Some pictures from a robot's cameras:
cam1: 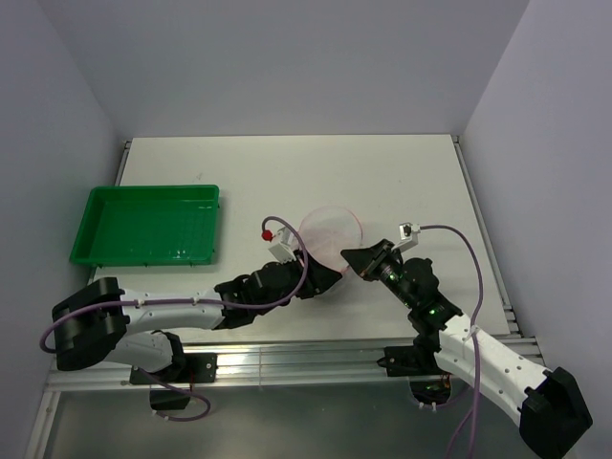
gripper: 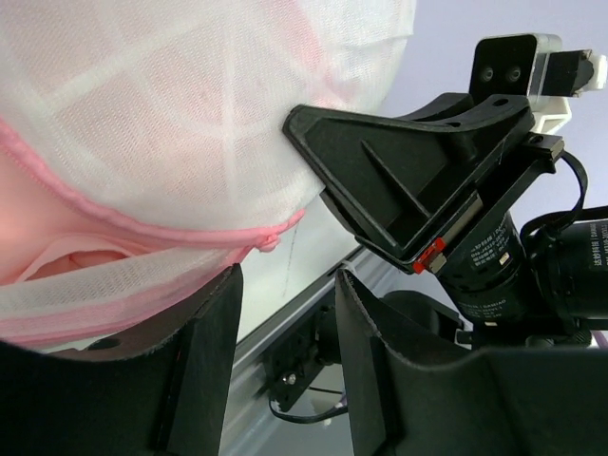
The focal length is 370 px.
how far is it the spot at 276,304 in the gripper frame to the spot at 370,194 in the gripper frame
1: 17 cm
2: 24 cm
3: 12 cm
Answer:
2
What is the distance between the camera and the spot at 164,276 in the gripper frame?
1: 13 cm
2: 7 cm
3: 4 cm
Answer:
1
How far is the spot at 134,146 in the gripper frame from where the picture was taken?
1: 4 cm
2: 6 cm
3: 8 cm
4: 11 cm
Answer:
4
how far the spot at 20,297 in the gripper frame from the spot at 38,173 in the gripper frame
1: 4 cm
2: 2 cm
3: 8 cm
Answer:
1
